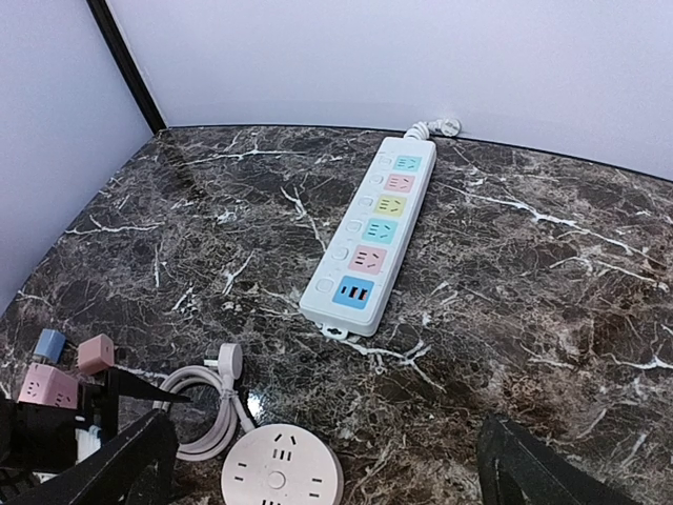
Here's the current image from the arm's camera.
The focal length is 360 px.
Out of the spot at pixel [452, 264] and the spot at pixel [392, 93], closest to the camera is the spot at pixel [452, 264].
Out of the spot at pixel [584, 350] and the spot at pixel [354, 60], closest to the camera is the spot at pixel [584, 350].
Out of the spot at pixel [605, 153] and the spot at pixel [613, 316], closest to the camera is the spot at pixel [613, 316].
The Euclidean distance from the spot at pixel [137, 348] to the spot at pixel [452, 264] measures 15.3 inches.
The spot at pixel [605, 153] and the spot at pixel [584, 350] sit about 14.0 inches from each other.
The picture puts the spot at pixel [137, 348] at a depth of 15.5 inches.
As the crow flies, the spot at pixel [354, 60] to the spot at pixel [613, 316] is 20.3 inches.
